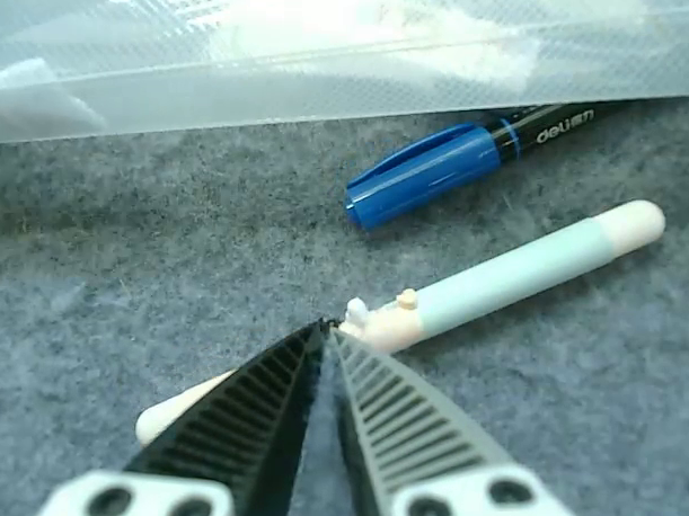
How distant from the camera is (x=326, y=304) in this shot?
5.47 inches

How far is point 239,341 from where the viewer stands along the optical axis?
14.0cm

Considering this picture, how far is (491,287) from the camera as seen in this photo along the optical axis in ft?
0.41

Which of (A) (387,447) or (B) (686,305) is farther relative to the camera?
(B) (686,305)

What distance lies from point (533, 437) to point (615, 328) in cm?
3.5

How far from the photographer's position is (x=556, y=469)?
0.13m

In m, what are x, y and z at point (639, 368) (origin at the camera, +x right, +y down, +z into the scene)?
(0.075, 0.028, 0.130)

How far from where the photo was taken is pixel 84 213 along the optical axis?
14.7cm

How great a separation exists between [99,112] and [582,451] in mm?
156

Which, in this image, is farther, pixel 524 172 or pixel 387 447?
pixel 524 172

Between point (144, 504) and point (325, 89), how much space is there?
101 mm

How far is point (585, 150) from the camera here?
0.451 ft

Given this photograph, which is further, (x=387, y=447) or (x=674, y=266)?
(x=674, y=266)

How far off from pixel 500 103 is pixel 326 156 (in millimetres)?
48

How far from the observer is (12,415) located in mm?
142

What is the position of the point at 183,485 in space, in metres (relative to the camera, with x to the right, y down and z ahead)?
(-0.023, 0.032, 0.073)

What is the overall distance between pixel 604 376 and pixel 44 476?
0.15 metres

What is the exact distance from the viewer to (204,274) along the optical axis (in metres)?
0.14

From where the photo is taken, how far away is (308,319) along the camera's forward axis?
0.14 m

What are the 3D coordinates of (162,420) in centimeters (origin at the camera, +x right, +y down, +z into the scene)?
(-4.6, 4.1, 12.8)

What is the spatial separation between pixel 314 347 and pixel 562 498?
7.3cm
